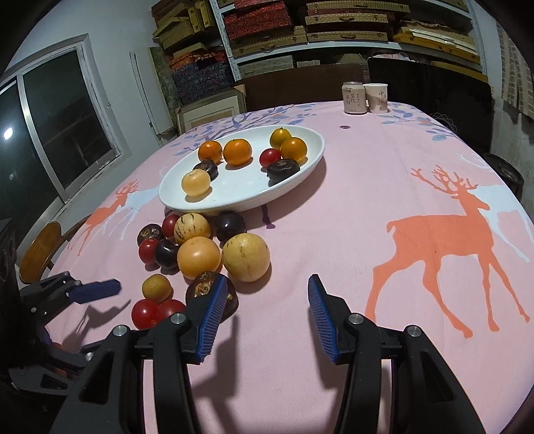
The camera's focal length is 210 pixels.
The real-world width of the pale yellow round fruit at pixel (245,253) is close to 3.6 centimeters.
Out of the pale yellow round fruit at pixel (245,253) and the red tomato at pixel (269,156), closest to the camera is the pale yellow round fruit.
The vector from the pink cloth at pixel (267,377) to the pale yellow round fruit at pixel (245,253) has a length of 9.0 centimeters.
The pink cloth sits 10.7 centimeters from the camera.
